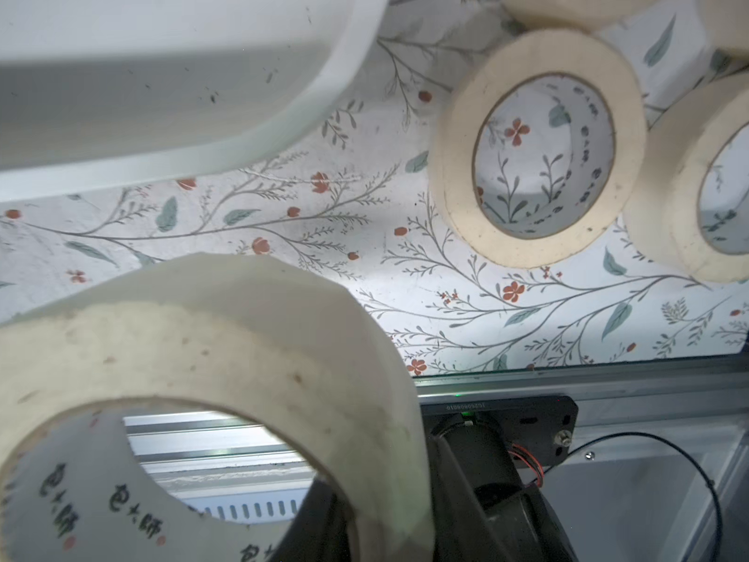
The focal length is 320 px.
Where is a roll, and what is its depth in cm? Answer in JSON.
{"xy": [745, 178], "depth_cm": 22.7}
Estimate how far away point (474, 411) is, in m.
0.277
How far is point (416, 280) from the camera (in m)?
0.232
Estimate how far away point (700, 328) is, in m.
0.268
